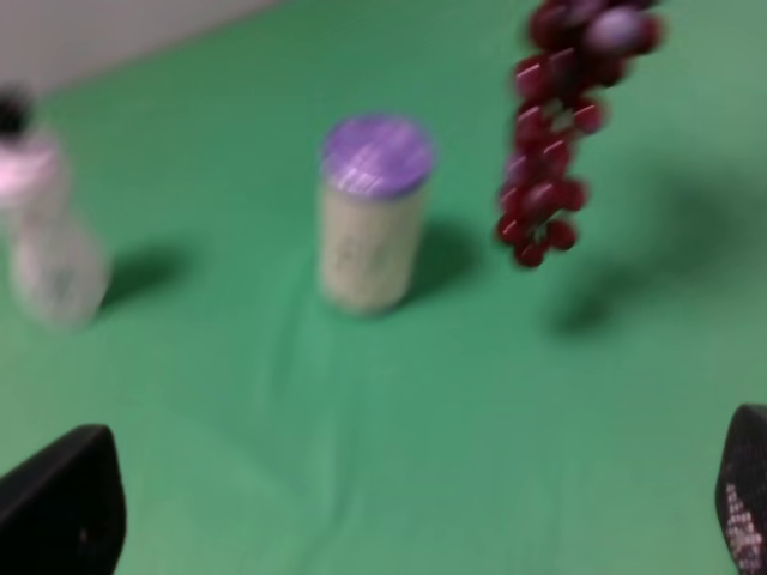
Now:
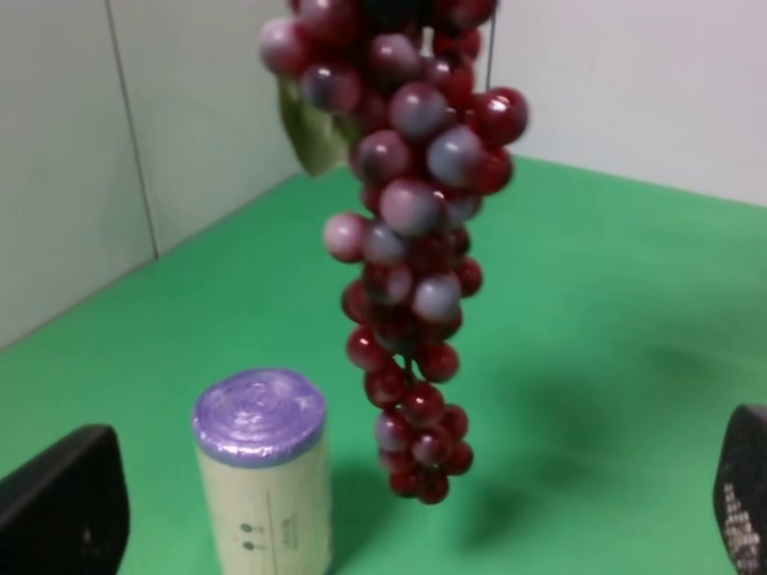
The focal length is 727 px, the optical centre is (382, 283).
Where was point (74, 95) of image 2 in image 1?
out of view
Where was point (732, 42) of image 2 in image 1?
out of view
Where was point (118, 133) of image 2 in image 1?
out of view
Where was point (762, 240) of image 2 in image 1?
out of view
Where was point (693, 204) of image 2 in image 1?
out of view
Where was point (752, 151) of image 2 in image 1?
out of view
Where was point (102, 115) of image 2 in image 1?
out of view
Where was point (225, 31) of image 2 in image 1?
out of view
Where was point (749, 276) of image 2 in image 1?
out of view
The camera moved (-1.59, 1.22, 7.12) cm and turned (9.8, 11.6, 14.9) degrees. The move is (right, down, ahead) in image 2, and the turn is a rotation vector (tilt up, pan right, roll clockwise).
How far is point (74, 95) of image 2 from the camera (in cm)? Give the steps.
Match in image 1: out of view, so can't triangulate
Depth by eye ≈ 54.7 cm
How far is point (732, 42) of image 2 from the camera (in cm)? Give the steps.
Match in image 1: out of view, so can't triangulate
Depth by eye ≈ 71.5 cm
